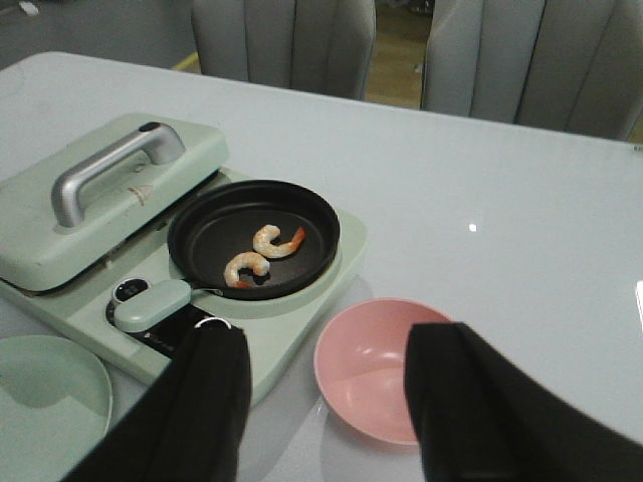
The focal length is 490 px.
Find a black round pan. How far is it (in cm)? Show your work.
Position in the image: (215, 228)
Endpoints: (168, 239), (338, 239)
Apparent size = 338 - 168 = 170 px
True size ≈ 15.9 cm
Distance from the camera = focal length × true size / apparent size = 490 × 15.9 / 170 = 45.8 cm
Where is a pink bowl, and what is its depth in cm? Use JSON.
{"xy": [360, 348], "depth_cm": 41.0}
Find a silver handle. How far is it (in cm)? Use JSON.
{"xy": [157, 140], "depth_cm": 47.5}
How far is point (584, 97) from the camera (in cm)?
108.5
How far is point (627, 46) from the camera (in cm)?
99.6
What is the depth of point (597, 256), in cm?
56.7
